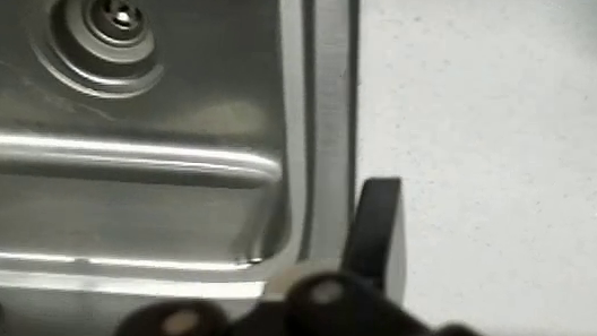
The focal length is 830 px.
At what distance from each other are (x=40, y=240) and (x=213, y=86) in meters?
0.183

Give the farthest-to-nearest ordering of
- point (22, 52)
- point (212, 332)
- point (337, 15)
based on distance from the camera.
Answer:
1. point (22, 52)
2. point (337, 15)
3. point (212, 332)

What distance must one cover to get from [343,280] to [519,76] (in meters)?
0.443

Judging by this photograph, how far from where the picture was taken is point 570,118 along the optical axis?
0.544 m

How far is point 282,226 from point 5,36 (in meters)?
0.269

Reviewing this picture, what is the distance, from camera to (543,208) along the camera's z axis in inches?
23.34

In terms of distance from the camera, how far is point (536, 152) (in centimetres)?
56.5

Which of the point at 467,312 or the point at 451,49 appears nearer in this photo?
the point at 451,49

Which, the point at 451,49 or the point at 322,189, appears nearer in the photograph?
the point at 451,49

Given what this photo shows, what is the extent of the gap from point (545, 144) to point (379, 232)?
1.491 ft

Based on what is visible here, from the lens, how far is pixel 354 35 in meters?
0.538

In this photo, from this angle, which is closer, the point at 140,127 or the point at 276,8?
the point at 276,8

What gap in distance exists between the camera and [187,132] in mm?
737

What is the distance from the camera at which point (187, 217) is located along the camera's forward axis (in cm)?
72.5

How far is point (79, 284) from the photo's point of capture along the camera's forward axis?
0.715m

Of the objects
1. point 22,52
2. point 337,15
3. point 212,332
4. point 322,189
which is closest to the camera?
point 212,332

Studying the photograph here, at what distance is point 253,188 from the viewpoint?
732mm

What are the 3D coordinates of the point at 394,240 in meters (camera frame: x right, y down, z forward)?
(0.016, 0.012, 0.137)

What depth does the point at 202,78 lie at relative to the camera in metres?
0.704

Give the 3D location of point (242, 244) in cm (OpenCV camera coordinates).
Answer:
(-4.3, 6.2, 70.2)

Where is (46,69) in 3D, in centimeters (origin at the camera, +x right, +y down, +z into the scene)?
(-19.9, -8.1, 72.8)

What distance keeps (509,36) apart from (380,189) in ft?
1.304

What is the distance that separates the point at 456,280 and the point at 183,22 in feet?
0.967
